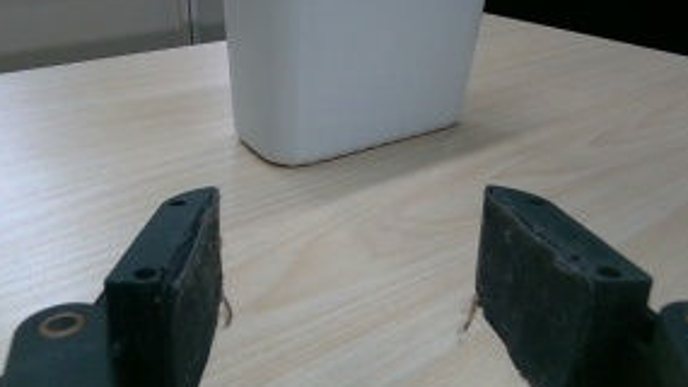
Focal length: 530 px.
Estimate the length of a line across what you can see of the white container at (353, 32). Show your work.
Actual size ~ 14.0 cm
Opposite edges: (228, 47), (474, 47)
Size in pixels = 474 - 228 = 246 px
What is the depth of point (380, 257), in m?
0.215
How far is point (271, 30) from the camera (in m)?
0.244
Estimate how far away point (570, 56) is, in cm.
47.5
